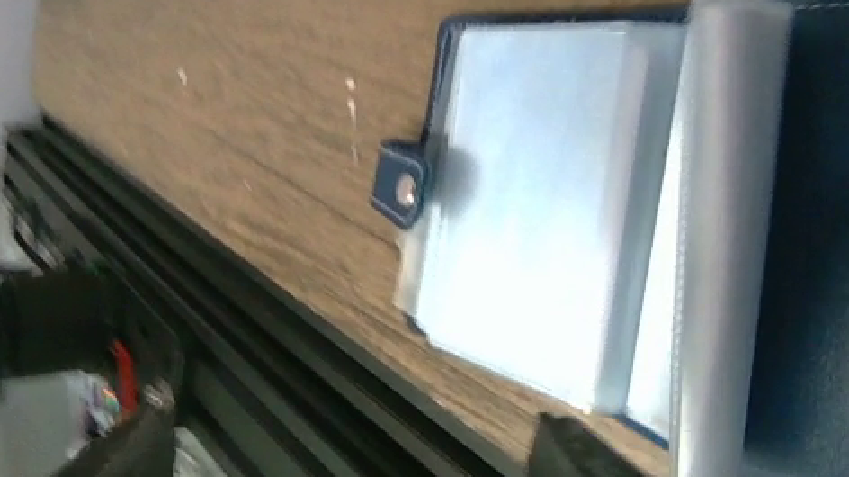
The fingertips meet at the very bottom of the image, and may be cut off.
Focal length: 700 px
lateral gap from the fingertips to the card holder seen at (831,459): right by 9 centimetres
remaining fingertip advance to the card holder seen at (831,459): 3 centimetres
